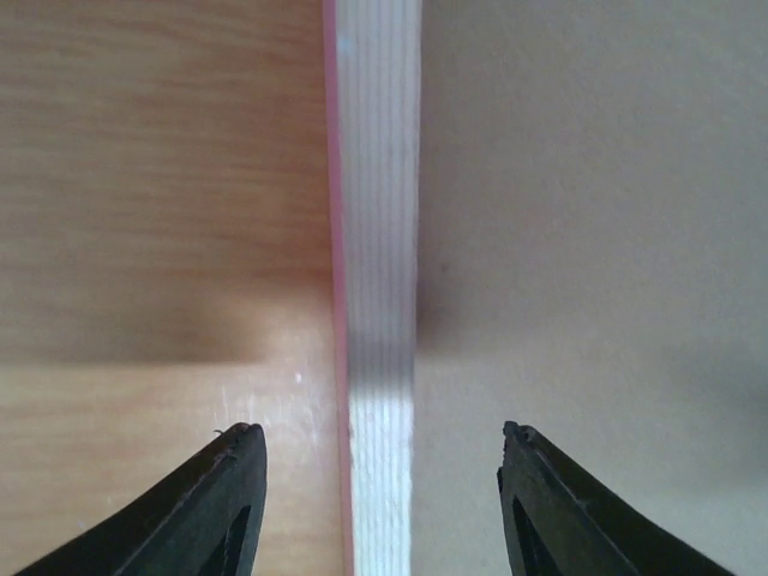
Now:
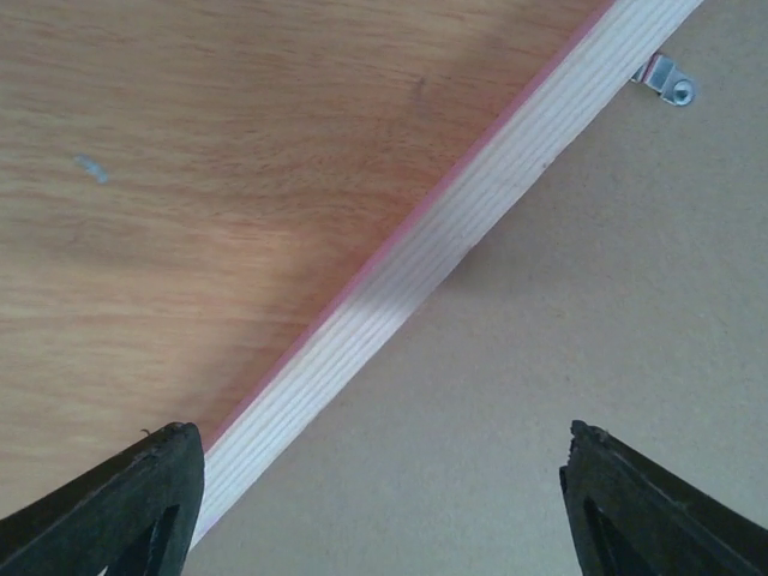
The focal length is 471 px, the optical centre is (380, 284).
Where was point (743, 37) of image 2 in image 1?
out of view
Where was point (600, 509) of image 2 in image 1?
on the gripper
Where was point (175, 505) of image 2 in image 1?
on the gripper
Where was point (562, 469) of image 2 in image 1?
on the gripper
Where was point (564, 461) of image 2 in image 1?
on the gripper
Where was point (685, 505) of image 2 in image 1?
on the gripper
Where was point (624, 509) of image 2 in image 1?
on the gripper
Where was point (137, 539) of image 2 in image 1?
on the gripper
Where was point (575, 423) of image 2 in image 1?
on the gripper
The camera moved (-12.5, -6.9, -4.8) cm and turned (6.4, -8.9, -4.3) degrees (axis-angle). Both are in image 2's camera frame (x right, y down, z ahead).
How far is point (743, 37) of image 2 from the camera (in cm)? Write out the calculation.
In image 1: out of view, so can't triangulate
Estimated depth ≈ 13.0 cm
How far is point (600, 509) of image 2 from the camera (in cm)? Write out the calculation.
In image 1: it moves with the camera, so can't triangulate
Estimated depth ≈ 7.9 cm
